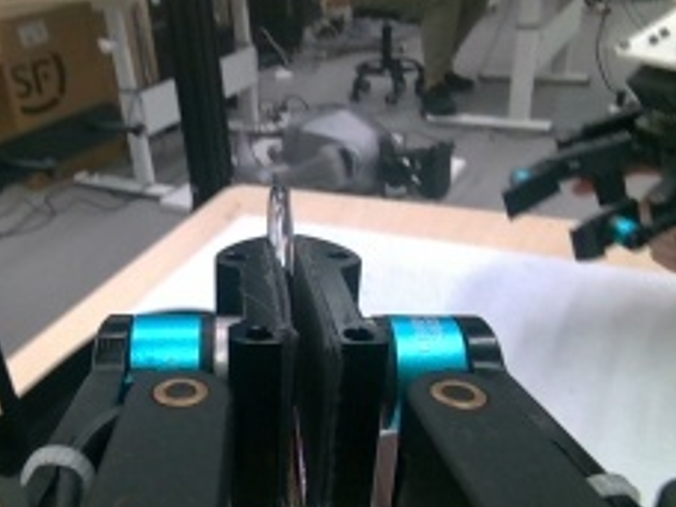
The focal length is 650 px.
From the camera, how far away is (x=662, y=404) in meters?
0.42

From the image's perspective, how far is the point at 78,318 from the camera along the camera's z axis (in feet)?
1.74

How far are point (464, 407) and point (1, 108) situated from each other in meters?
2.67

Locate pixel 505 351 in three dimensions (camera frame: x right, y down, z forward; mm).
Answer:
(113, 68, 468)

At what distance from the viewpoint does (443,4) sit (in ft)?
9.21

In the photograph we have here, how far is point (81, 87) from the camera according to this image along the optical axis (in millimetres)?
2490

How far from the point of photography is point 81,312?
0.54m

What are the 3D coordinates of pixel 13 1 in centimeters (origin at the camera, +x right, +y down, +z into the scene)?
(-112.1, -87.9, 211.2)

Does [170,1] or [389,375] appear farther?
[170,1]

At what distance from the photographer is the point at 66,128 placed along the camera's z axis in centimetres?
35.2

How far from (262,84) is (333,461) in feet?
11.54

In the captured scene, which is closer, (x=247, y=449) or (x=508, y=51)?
(x=247, y=449)

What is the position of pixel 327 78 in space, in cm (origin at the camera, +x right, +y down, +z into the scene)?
(-7.1, -94.4, 357.9)

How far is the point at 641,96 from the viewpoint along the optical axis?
43.9 cm

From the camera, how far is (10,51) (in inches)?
87.87

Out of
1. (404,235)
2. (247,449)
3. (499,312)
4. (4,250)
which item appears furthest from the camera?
(4,250)

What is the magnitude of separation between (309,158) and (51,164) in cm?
179.5

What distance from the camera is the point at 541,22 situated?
2.64 m

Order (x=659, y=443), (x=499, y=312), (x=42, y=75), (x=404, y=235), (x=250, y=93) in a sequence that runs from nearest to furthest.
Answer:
(x=659, y=443)
(x=499, y=312)
(x=404, y=235)
(x=42, y=75)
(x=250, y=93)

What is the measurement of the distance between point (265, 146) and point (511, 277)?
1.99m

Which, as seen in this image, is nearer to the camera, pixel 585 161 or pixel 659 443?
pixel 659 443

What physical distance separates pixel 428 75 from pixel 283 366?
9.808ft

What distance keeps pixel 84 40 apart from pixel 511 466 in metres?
2.74
